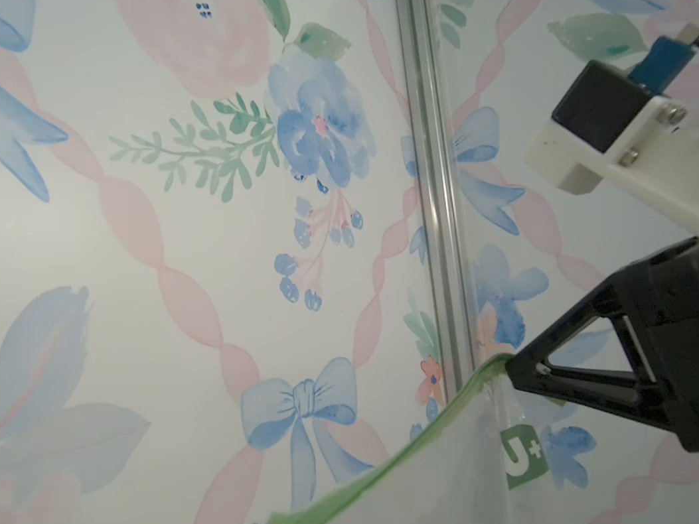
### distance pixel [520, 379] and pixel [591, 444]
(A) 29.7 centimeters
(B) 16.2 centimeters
A

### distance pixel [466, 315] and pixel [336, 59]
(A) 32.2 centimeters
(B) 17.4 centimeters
A

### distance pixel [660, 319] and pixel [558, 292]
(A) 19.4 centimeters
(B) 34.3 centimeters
B

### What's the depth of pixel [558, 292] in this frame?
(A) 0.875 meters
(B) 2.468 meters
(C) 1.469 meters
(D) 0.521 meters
D

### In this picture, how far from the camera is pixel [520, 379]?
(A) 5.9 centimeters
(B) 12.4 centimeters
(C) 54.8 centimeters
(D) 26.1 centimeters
D

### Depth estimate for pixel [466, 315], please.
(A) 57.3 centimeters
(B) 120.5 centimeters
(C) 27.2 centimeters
A

